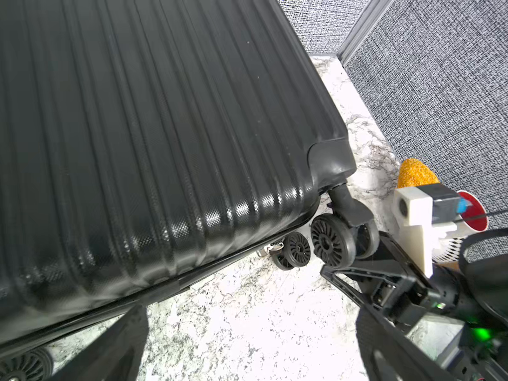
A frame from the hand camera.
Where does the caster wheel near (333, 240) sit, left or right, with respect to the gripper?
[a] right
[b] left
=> [a] right
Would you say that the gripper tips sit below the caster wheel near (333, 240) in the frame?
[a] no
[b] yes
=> [b] yes
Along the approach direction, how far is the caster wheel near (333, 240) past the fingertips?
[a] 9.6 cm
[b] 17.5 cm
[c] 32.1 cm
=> [a] 9.6 cm
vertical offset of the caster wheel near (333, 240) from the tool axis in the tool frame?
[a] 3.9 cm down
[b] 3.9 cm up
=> [a] 3.9 cm down
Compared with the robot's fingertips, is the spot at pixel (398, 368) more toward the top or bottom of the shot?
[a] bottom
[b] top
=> [a] bottom
